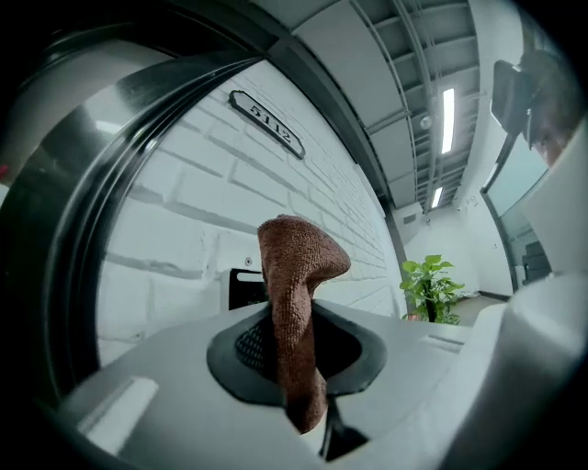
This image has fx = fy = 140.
Looking at the spot at (191, 279) and the cloth located at (295, 274), the one further back is the spot at (191, 279).
From the viewpoint of this photo, the spot at (170, 290) is 9 cm away.
In this image, the depth of the spot at (215, 232) is roughly 15 cm.
Of the spot at (379, 187) and the spot at (202, 161), the camera is closer to the spot at (202, 161).
In camera coordinates, the spot at (212, 116) has a depth of 18 cm.
Measured from the camera, the spot at (320, 274) is 9 cm away.
